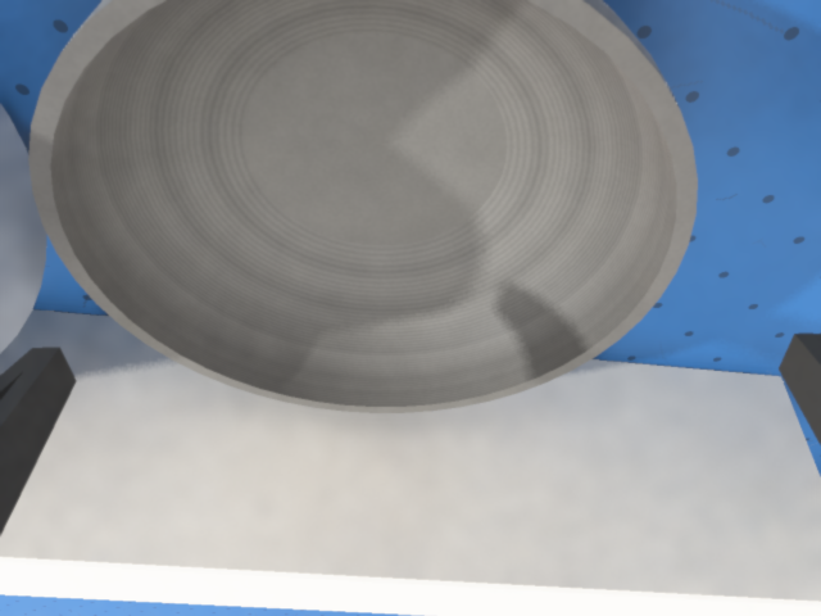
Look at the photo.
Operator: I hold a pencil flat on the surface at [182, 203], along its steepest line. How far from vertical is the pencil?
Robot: 57 degrees.
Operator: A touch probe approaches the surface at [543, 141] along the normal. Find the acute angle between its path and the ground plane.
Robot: 65 degrees.
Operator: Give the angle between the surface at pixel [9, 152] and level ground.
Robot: 90 degrees.
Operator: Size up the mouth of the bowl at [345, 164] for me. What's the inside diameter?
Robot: 0.10 m.
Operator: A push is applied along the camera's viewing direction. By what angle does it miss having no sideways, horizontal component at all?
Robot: 52 degrees.
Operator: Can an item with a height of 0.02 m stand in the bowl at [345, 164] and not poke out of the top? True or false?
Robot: True.
